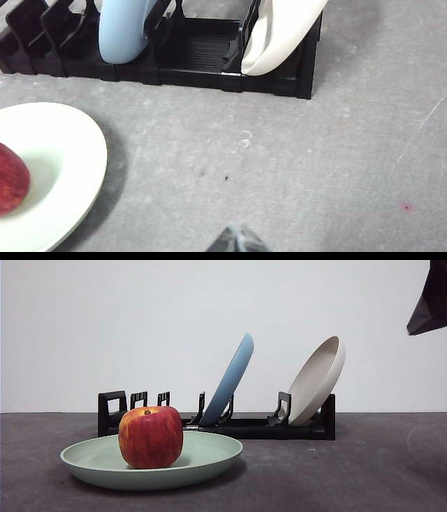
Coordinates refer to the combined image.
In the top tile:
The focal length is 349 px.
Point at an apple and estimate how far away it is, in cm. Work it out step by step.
Pixel: (2, 187)
Edges: (6, 146), (6, 214)
Span in pixels = 214 − 146 = 68 px
True span ≈ 5.9 cm
Depth = focal length × true span / span in pixels = 349 × 5.9 / 68 = 30.3 cm
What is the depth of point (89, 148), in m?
0.354
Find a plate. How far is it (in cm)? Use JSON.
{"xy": [56, 176], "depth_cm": 35.0}
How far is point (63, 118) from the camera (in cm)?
36.8
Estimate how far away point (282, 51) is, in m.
0.312
